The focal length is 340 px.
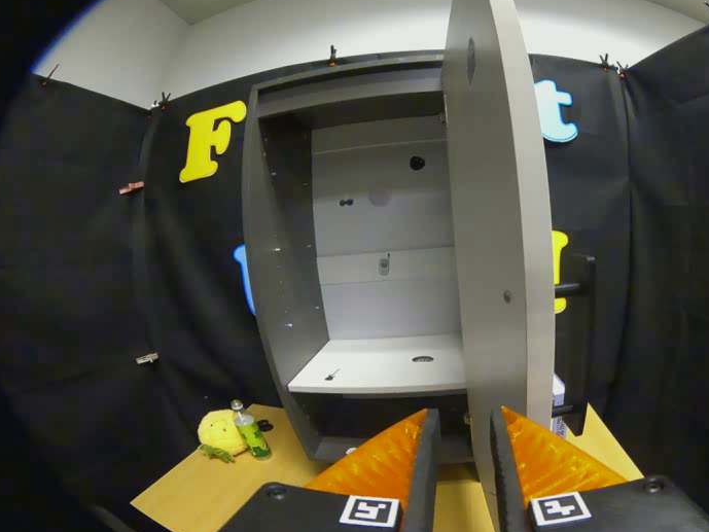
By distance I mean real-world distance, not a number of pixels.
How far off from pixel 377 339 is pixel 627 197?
89.3cm

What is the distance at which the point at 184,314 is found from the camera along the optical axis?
1.026 m

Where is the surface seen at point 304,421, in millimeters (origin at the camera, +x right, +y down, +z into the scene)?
(-122, 341, 599)

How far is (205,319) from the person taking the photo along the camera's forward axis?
103.5 centimetres

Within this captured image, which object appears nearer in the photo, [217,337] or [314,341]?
[314,341]

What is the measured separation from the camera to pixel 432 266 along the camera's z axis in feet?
2.440

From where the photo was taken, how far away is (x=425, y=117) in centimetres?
70.6

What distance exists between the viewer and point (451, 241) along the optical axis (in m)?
0.727

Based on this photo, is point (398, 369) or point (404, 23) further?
point (404, 23)

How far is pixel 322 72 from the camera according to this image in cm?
50.2

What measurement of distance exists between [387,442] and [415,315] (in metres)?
0.672

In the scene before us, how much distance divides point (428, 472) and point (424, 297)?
26.96 inches

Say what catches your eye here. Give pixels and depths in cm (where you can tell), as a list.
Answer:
- grey shoe cabinet [283,298]: 62.5 cm
- pale shelf [381,367]: 60.6 cm
- wooden table [211,497]
- small green bottle [250,433]: 70.9 cm

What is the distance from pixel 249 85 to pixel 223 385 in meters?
1.166

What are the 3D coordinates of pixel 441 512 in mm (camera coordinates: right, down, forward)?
(116, 560, 480)

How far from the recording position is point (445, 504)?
0.503 m

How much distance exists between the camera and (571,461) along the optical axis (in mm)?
72
